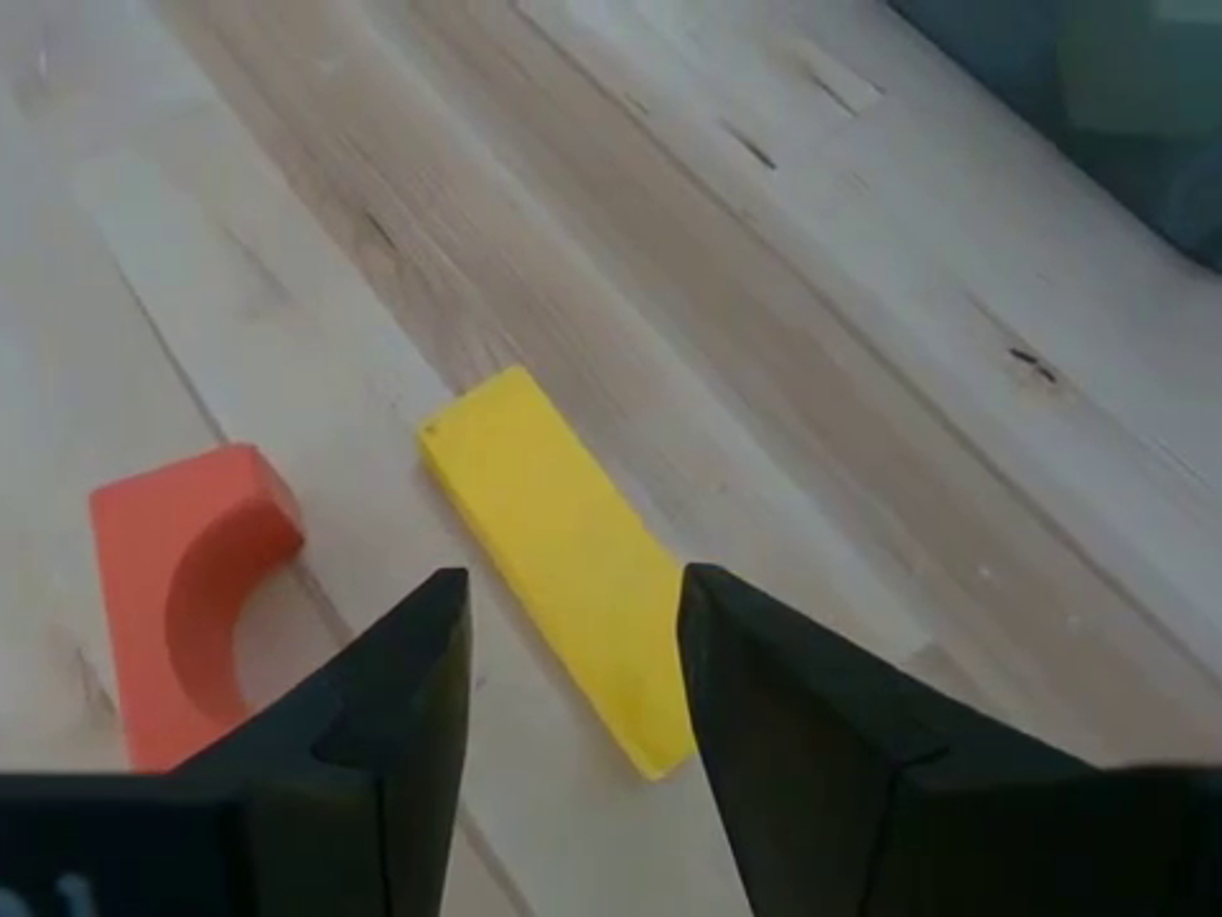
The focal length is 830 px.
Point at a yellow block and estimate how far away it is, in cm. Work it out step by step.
Position in the image: (584, 564)
Edges: (527, 610), (644, 530)
Span in the image = sqrt((644 - 527)**2 + (610 - 530)**2) = 142 px
Actual span ~ 2.5 cm
Depth = focal length * actual span / span in the image = 830 * 2.5 / 142 = 14.6 cm
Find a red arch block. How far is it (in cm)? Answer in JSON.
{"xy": [194, 523], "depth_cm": 13.3}
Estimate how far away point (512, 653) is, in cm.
15.2
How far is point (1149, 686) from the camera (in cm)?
14.5
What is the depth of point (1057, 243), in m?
0.181
